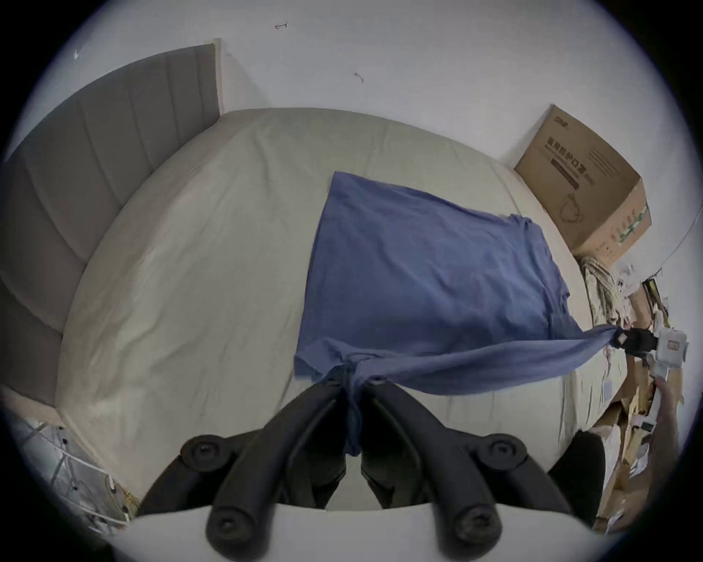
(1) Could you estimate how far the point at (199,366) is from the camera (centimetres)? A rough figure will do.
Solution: About 18 cm from the camera.
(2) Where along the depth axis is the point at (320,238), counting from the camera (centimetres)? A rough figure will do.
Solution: The camera is 30 cm from the point at (320,238).
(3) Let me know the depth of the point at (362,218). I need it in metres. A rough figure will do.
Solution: I'd estimate 0.33 m.
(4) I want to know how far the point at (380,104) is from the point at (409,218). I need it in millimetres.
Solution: Best guess: 691 mm.
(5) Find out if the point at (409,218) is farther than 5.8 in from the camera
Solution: Yes
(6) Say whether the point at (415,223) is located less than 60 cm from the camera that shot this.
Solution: Yes
